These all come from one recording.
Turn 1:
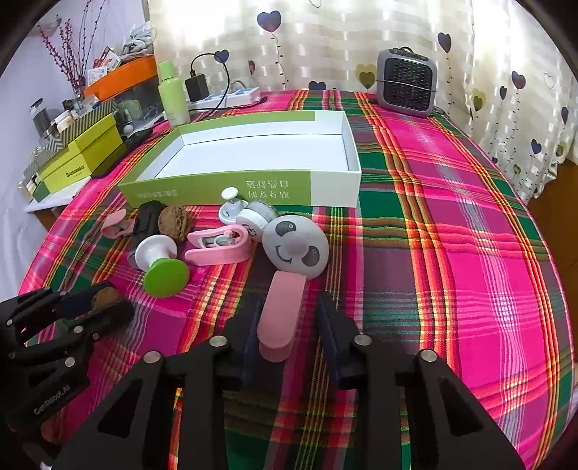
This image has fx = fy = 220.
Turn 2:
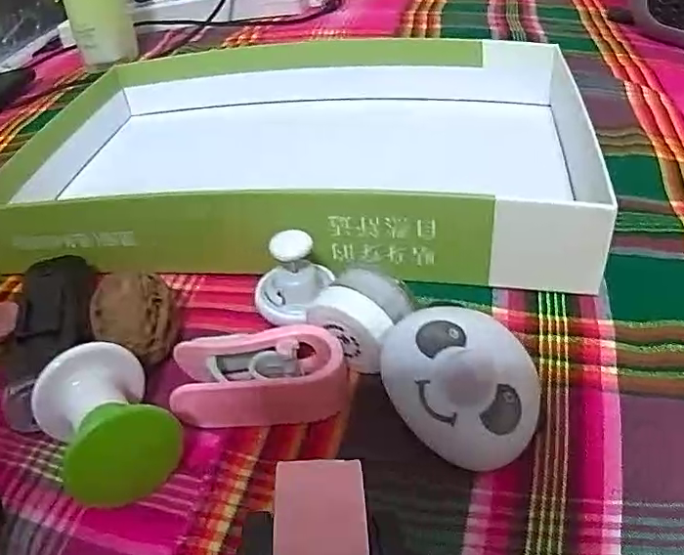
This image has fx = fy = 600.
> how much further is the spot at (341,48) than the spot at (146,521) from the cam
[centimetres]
15.4 centimeters
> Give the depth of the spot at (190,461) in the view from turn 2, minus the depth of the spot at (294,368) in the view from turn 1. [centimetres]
4.9 centimeters
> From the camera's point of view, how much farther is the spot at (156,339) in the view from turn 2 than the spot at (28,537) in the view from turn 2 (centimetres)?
3.8 centimeters
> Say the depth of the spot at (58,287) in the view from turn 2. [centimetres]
19.0 centimeters
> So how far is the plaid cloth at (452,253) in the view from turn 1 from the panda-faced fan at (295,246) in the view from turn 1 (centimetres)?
12.2 centimeters
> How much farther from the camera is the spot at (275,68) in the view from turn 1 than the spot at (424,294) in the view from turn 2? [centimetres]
25.9 centimeters
